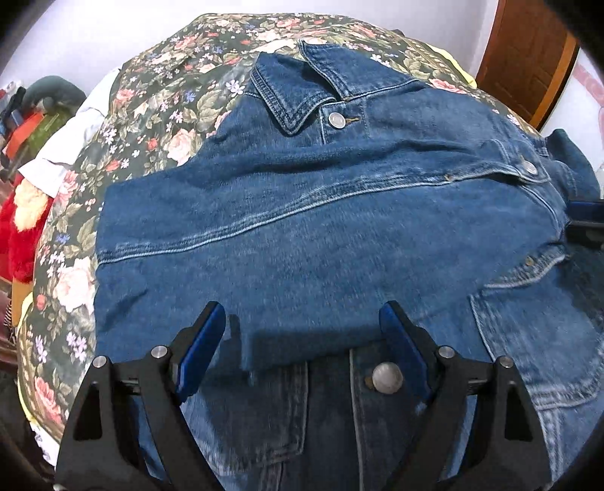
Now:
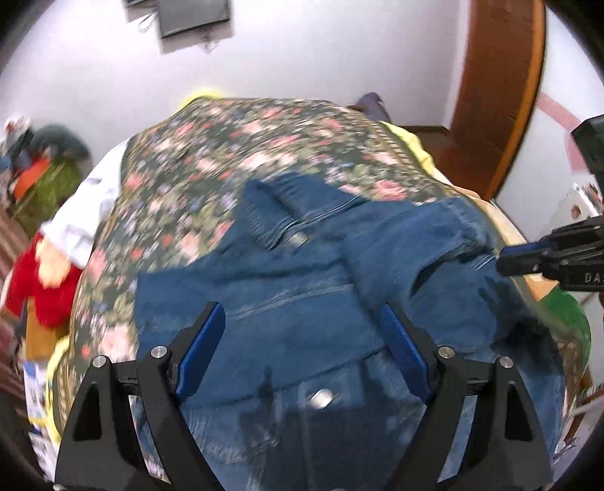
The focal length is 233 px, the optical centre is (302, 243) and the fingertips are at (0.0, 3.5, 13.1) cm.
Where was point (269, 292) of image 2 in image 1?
[292, 192]
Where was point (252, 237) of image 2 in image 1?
[267, 116]
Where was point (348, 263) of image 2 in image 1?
[414, 153]
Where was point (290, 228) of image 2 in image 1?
[324, 105]
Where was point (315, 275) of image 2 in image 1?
[364, 167]
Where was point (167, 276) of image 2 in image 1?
[143, 185]
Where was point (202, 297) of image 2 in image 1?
[187, 206]
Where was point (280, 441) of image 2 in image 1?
[304, 448]
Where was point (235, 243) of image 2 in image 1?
[240, 128]
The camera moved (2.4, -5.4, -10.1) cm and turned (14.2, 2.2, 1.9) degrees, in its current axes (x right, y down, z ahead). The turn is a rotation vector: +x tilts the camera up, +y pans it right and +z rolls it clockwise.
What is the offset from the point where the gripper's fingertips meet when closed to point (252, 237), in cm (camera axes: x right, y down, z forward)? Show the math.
Same point in image 1: (267, 116)
Lens distortion: too large to triangulate
Estimated depth ≈ 30.3 cm
Right of the camera ≈ -6.6 cm
Down from the camera ≈ -0.9 cm
Offset = (right, down, depth) - fingertips = (-6.6, -0.9, 30.3) - (0.0, 3.5, 13.1) = (-6.6, -4.4, 17.2) cm
Between the fingers? no
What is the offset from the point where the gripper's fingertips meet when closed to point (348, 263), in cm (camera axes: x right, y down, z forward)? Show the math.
Same point in image 1: (414, 153)
Lens distortion: too large to triangulate
Estimated depth ≈ 27.3 cm
Right of the camera = (x - centre x) · depth / focal length = (348 - 302) · 27.3 / 233 = 5.4 cm
Down from the camera = (y - centre y) · depth / focal length = (263 - 243) · 27.3 / 233 = 2.3 cm
Offset = (right, down, depth) - fingertips = (5.4, 2.3, 27.3) - (0.0, 3.5, 13.1) = (5.4, -1.2, 14.2) cm
Between the fingers? no
